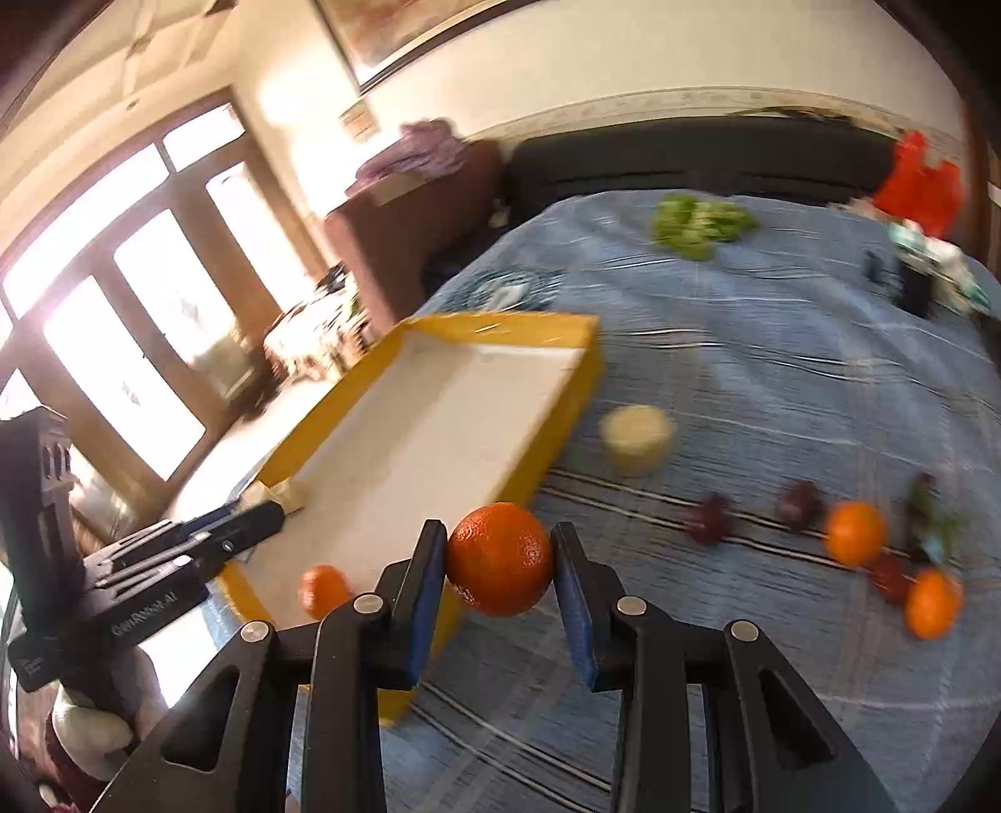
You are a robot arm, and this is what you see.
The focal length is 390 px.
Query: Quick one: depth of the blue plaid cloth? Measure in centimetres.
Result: 22.1
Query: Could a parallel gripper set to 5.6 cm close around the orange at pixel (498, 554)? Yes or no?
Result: yes
